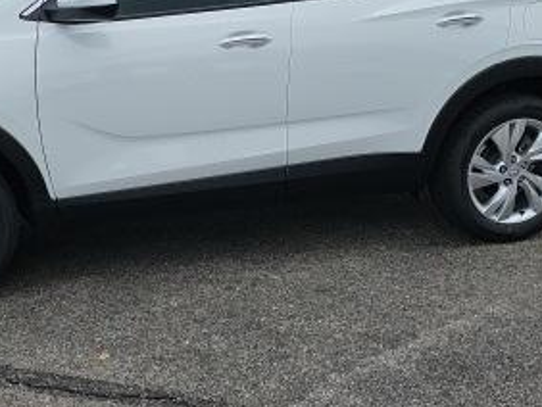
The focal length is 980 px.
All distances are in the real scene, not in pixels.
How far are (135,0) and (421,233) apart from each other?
202 centimetres

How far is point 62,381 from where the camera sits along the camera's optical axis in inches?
143

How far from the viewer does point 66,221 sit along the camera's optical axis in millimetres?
4375

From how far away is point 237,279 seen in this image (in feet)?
15.2

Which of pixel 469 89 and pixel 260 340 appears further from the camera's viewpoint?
pixel 469 89

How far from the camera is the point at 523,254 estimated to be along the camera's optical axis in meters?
4.95

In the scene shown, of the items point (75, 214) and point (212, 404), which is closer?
point (212, 404)

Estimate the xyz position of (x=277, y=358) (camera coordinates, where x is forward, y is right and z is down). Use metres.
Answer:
(3.80, 0.02, 0.60)

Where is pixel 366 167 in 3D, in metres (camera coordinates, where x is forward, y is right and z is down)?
(4.75, 0.46, -0.17)

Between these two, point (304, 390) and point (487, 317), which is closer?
point (304, 390)

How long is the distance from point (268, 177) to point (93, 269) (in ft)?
3.26

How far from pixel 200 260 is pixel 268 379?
4.51 feet

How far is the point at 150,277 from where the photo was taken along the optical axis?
468 centimetres

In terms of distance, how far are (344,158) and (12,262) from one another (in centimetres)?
173

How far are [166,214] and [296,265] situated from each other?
727 millimetres

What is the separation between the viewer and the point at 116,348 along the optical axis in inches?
154

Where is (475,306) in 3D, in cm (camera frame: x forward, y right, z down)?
(429, 89, 45)

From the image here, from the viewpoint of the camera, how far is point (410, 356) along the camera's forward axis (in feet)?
12.5

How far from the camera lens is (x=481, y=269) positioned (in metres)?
4.73

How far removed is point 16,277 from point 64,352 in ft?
3.03

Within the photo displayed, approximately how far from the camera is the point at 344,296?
14.5 feet
